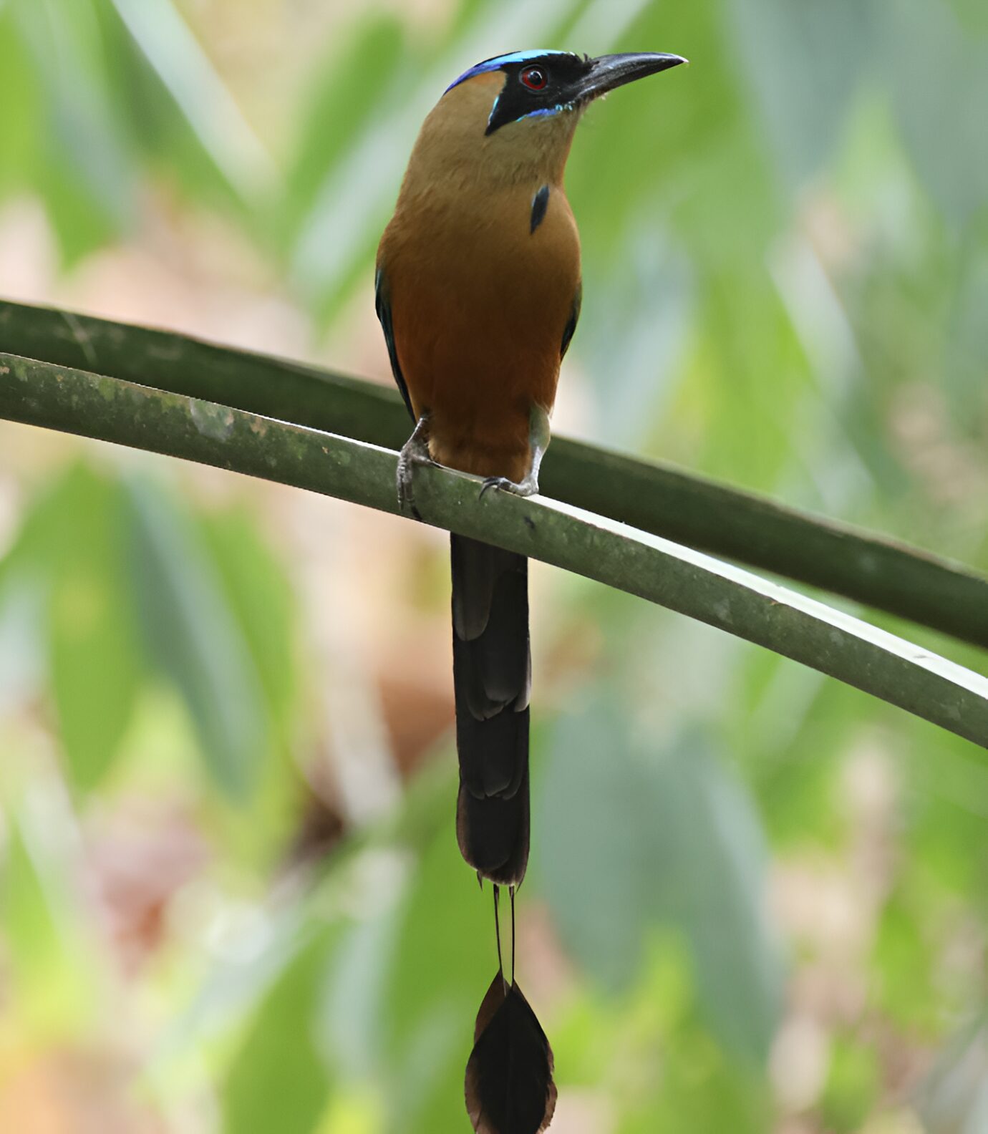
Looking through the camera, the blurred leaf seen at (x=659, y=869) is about 1.3 m away.
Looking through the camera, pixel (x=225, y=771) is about 1.4 m away.
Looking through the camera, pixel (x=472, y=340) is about 1.0 m away.
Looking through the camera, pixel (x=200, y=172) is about 1.3 m away.
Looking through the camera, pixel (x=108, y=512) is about 1.4 m away.
